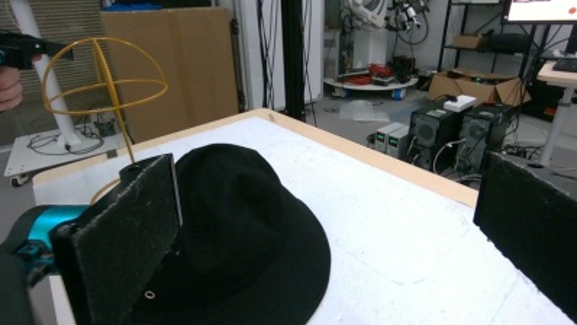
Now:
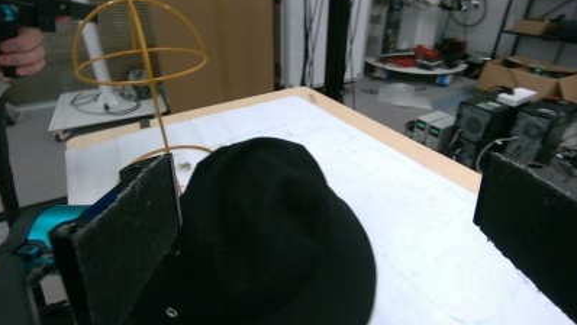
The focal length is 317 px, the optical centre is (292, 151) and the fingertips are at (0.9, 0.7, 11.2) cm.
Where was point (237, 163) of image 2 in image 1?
[198, 165]
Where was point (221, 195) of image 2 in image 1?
[185, 191]
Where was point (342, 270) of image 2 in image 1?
[299, 254]
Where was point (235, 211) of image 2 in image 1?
[198, 203]
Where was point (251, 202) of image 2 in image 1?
[211, 195]
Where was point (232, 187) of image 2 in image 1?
[195, 185]
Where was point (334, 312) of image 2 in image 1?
[293, 288]
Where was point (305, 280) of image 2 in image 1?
[265, 262]
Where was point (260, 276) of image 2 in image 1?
[224, 256]
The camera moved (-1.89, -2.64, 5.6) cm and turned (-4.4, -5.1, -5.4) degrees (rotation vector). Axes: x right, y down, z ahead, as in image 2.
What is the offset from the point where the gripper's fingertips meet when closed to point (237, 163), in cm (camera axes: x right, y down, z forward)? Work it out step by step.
In image 1: (198, 165)
Lens distortion: small
With the camera's turn undone = (198, 165) rotated by (4.4, 5.1, 5.4) degrees = (228, 133)
Parallax in y = 133 − 163 = -30 px
Pixels from centre = 133 − 151 = -18 px
Depth = (focal length × move down − pixels from centre × move ahead) ÷ parallax = (317 × (-2.64) − (-18) × 5.6) ÷ (-30) = (-836.88 − (-100.8)) ÷ (-30) = -736.08 ÷ (-30) = 24.5 cm
Right of the camera = (x − centre x) × depth ÷ focal length = (237 − 292) × 24.5 ÷ 317 = -4.3 cm
Down from the camera = (y − centre y) × depth ÷ focal length = (163 − 151) × 24.5 ÷ 317 = 0.9 cm
From the fingertips = (right, down, depth) − fingertips = (-4.3, 0.9, 24.5) − (0.9, 0.7, 11.2) = (-5.2, 0.2, 13.3) cm
Would closing now pinch that exact spot? no
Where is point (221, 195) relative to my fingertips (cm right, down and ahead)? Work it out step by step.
In image 1: (185, 191)
Lens distortion: small
With the camera's turn undone = (185, 191) rotated by (4.4, 5.1, 5.4) degrees = (214, 157)
Parallax in y = 157 − 195 = -38 px
Pixels from centre = 157 − 151 = 6 px
Depth = (focal length × move down − pixels from centre × move ahead) ÷ parallax = (317 × (-2.64) − 6 × 5.6) ÷ (-38) = (-836.88 − 33.6) ÷ (-38) = -870.48 ÷ (-38) = 22.9 cm
Right of the camera = (x − centre x) × depth ÷ focal length = (221 − 292) × 22.9 ÷ 317 = -5.1 cm
Down from the camera = (y − centre y) × depth ÷ focal length = (195 − 151) × 22.9 ÷ 317 = 3.2 cm
From the fingertips = (right, down, depth) − fingertips = (-5.1, 3.2, 22.9) − (0.9, 0.7, 11.2) = (-6.0, 2.5, 11.7) cm
Would closing now pinch that exact spot? no
